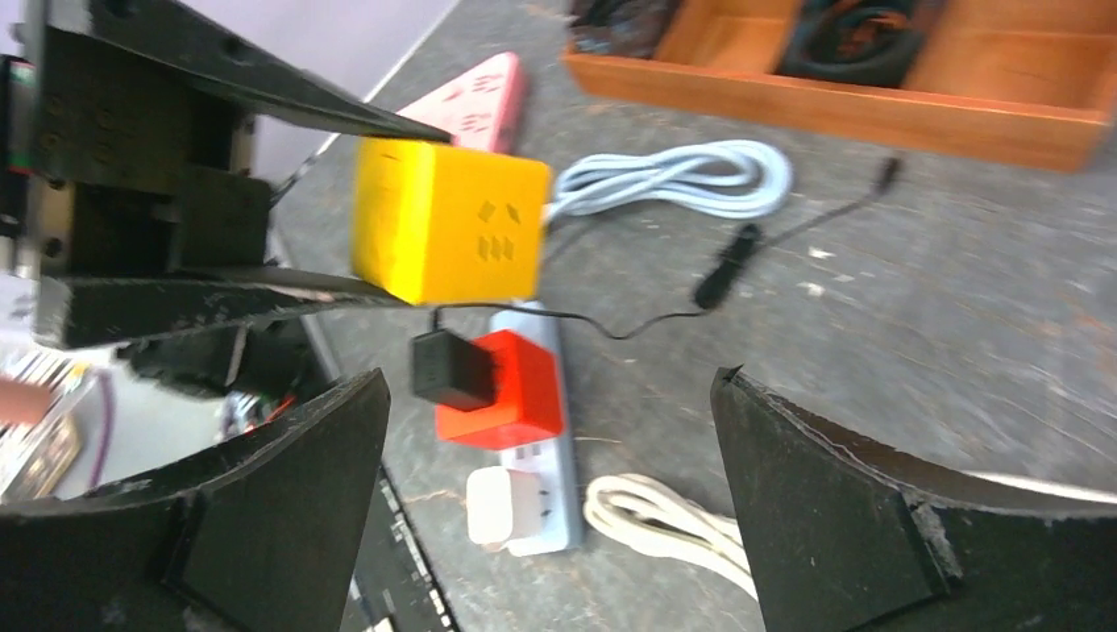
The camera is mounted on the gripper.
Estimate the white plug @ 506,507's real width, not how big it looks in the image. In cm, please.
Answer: About 4.9 cm.
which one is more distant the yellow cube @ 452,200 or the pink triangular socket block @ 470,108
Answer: The pink triangular socket block.
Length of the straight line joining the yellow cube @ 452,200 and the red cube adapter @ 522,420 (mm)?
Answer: About 162 mm.
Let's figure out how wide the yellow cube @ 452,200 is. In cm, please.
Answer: About 7.7 cm.
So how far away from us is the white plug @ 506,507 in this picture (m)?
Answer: About 0.331 m.
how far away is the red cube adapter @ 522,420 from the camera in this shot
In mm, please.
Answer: About 332 mm.
